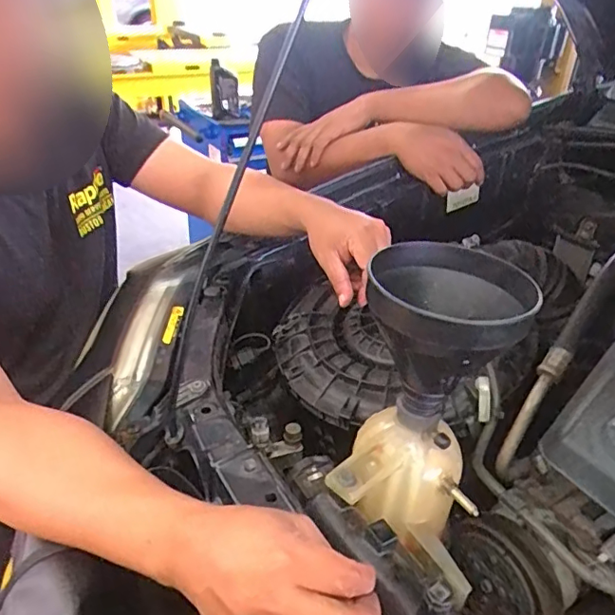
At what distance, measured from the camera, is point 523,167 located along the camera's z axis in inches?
38.88

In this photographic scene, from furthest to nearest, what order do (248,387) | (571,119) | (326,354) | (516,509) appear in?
(571,119) > (248,387) > (326,354) > (516,509)

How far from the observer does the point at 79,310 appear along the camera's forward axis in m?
0.747

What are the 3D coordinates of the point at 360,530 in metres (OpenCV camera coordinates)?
(0.042, 0.176, 0.430)

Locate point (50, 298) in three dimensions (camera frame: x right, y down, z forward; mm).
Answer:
(-340, -12, 719)

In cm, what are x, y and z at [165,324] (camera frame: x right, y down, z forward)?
(-17.7, 2.1, 67.9)

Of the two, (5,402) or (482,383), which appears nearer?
(5,402)

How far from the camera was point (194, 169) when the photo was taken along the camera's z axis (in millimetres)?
758

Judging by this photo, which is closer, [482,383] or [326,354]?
[482,383]

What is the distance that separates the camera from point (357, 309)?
74.0 centimetres

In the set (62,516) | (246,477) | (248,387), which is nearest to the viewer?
(62,516)

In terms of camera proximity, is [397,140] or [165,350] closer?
[165,350]

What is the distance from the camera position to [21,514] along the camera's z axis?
1.332 feet

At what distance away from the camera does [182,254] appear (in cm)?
79.9

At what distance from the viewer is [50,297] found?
71.8 cm

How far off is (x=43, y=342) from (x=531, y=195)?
894mm

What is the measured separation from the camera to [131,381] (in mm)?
590

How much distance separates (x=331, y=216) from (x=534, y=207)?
0.661 meters

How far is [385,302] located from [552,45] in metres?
1.733

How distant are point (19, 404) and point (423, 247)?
378mm

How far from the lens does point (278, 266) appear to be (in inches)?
31.82

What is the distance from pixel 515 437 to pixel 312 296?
1.106ft

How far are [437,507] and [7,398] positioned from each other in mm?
396
